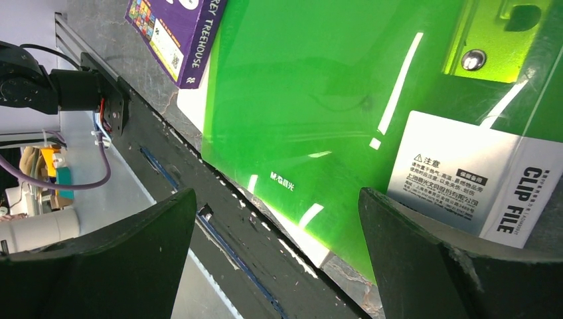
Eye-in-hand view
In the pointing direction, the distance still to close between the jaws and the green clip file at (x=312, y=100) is 6.0 cm.
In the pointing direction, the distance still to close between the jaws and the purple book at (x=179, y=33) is 16.6 cm.
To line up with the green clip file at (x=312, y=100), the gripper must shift right.
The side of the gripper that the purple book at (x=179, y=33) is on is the left.
